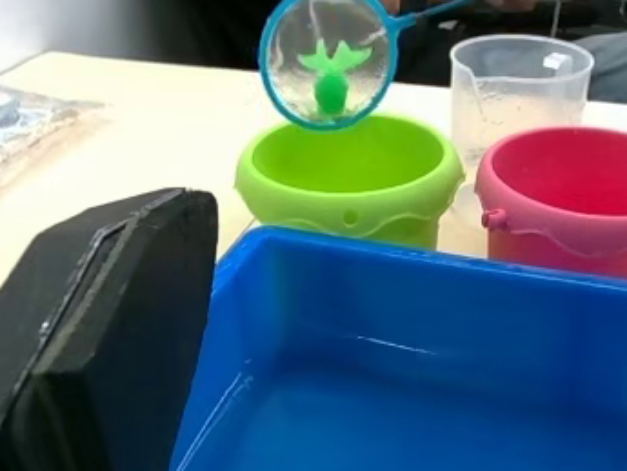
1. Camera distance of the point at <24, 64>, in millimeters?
842
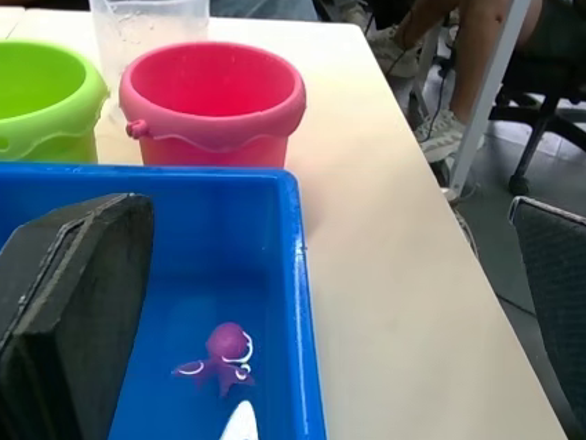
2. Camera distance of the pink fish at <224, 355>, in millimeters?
244
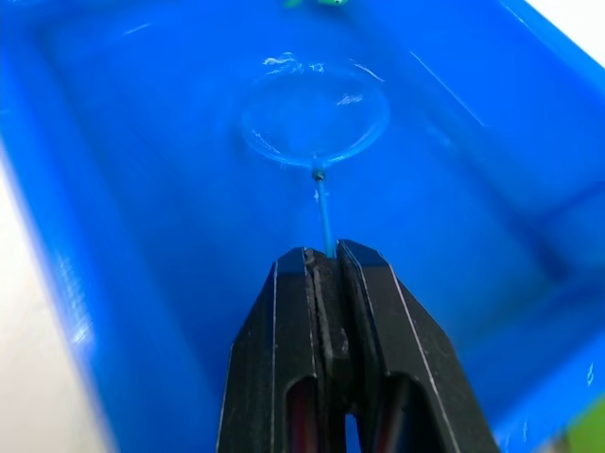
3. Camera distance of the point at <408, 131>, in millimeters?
182
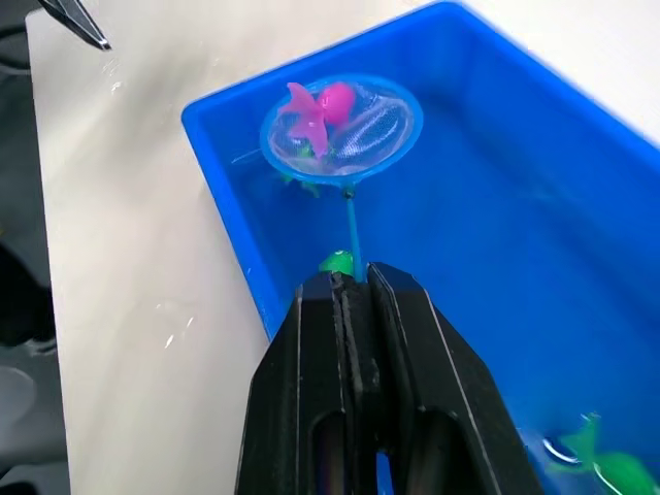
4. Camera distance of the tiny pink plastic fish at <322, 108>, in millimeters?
191
